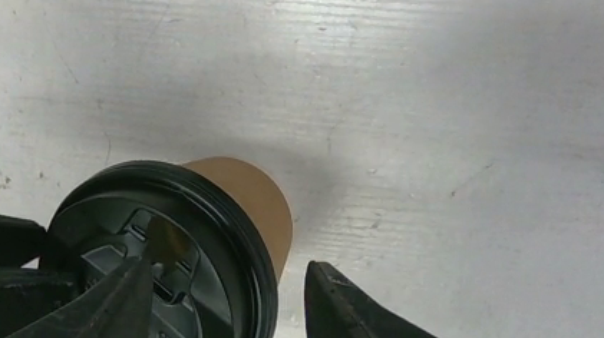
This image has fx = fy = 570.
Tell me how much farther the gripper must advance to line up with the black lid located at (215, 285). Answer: 0.4 in
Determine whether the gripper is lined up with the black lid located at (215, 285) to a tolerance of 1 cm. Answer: no
